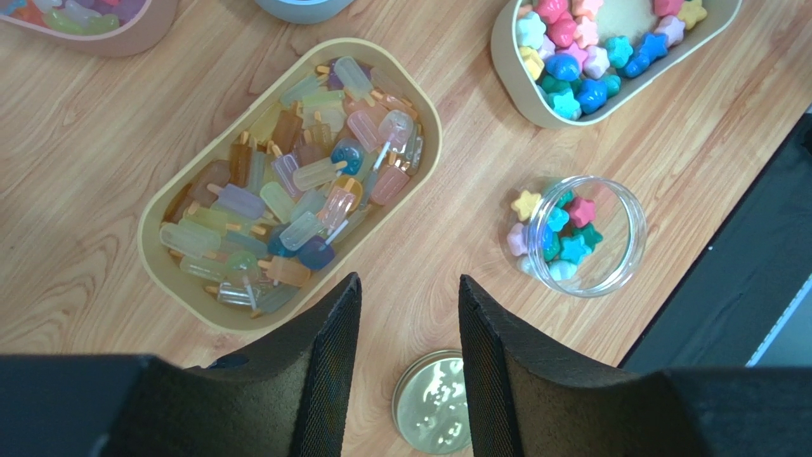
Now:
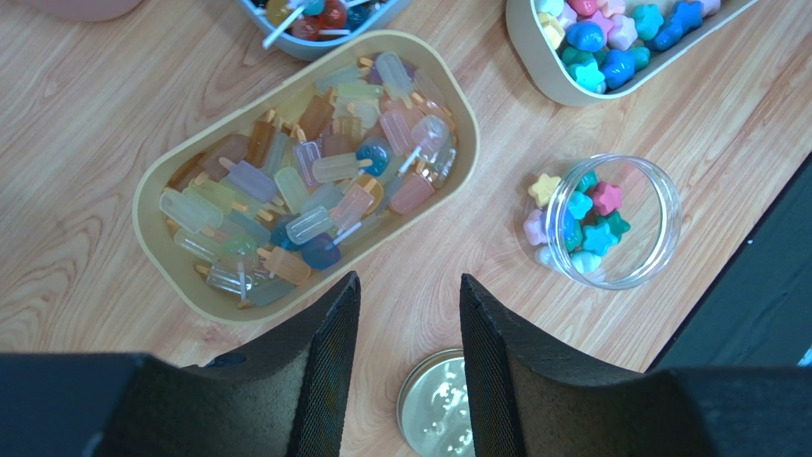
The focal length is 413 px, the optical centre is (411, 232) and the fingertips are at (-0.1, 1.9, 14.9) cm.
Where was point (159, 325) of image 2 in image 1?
[172, 335]
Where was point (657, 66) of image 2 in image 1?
[628, 94]
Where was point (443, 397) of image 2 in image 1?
[434, 394]
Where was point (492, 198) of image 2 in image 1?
[478, 213]
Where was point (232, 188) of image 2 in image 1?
[223, 211]
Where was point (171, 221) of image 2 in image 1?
[174, 252]
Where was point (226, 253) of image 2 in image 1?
[230, 271]
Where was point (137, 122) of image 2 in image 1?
[150, 148]
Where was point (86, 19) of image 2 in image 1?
[103, 54]
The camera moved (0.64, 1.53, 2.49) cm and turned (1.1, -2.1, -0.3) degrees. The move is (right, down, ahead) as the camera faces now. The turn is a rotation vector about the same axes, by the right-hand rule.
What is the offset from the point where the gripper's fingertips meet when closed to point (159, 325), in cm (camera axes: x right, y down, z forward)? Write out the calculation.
In image 1: (172, 335)
Lens distortion: small
Without the rotation = (172, 335) rotated by (-1.1, 2.1, 0.3) degrees = (190, 340)
Shift in x = 190 - 159 = 31 px
Pixels from centre = 190 - 411 = -221 px
Depth = (focal length * move right - pixels from centre * move ahead) / shift = (413 * 0.64 - (-221) * 2.49) / 31 = (264.32 - (-550.29)) / 31 = 814.61 / 31 = 26.3 cm
Right of the camera: about -16.2 cm
Down from the camera: about 6.0 cm
Offset = (right, down, depth) - fingertips = (-16.2, 6.0, 26.3) - (-0.1, 1.9, 14.9) = (-16.1, 4.1, 11.4) cm
If I closed now, would that point be between the fingertips? no
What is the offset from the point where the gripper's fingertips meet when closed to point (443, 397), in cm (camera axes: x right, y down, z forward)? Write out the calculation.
In image 1: (434, 394)
Lens distortion: small
Without the rotation = (434, 394) rotated by (-1.1, 2.1, 0.3) degrees = (449, 404)
Shift in y = 404 - 397 = 7 px, too small to triangulate
Depth by eye: about 29.0 cm
Right of the camera = (x - centre x) * depth / focal length = (443 - 411) * 29.0 / 413 = 2.2 cm
Down from the camera = (y - centre y) * depth / focal length = (397 - 232) * 29.0 / 413 = 11.6 cm
Offset = (right, down, depth) - fingertips = (2.2, 11.6, 29.0) - (-0.1, 1.9, 14.9) = (2.3, 9.7, 14.1) cm
If I closed now, would that point be between the fingertips? no
